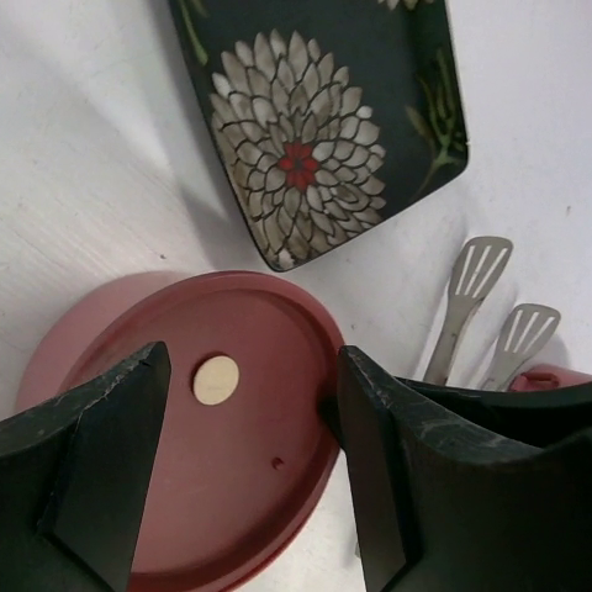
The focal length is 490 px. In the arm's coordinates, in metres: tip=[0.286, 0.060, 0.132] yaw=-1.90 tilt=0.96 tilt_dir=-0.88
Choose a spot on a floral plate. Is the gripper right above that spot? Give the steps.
Floral plate: at (331, 99)
Where the gripper would land: (186, 334)
Offset right in the image ≈ 0.126 m
Offset up in the image ≈ 0.121 m
Image right, in the arm's axes = (cos(yaw), sin(yaw)) = (cos(-1.90), sin(-1.90)) = (-0.323, -0.946)
Image up, in the arm's axes = (-sin(yaw), cos(yaw)) = (0.946, -0.323)
Move = offset right × image right + offset up × image up = 0.126 × (-0.323, -0.946) + 0.121 × (0.946, -0.323) = (0.074, -0.158) m
Goal = tip + move = (0.286, 0.060) + (0.074, -0.158) = (0.360, -0.098) m
Distance to move = √(0.074² + (-0.158)²) = 0.174 m
Lined up (within 0.02 m)? 0.174 ≥ 0.02, so no
